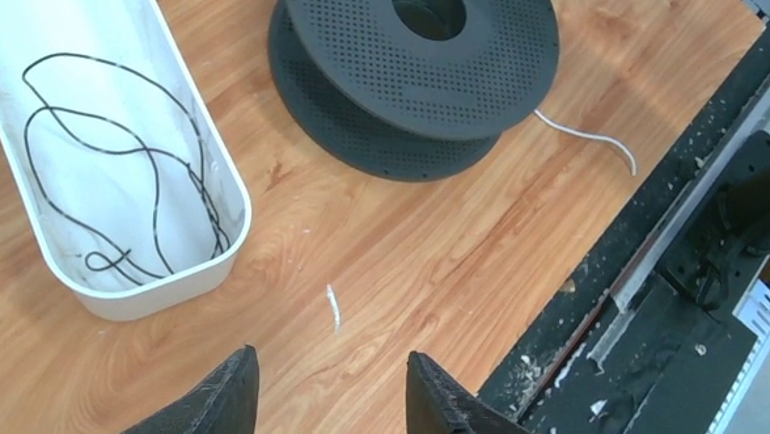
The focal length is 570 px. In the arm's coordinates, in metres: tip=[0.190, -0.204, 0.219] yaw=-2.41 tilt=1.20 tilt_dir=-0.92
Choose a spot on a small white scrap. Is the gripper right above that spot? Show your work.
Small white scrap: pixel (333, 303)
Where the gripper would land: (254, 422)
Offset right in the image ≈ 0.047 m
Offset up in the image ≈ 0.080 m
Image right, in the arm's axes = (cos(yaw), sin(yaw)) = (cos(-2.41), sin(-2.41)) = (-0.744, -0.668)
Image up, in the arm's axes = (-sin(yaw), cos(yaw)) = (0.668, -0.744)
Move = offset right × image right + offset up × image up = 0.047 × (-0.744, -0.668) + 0.080 × (0.668, -0.744) = (0.018, -0.091) m
New position = tip + move = (0.190, -0.204) + (0.018, -0.091) = (0.208, -0.295) m
Distance to move = √(0.018² + (-0.091)²) = 0.093 m
Lined up (within 0.02 m)? 0.093 ≥ 0.02, so no
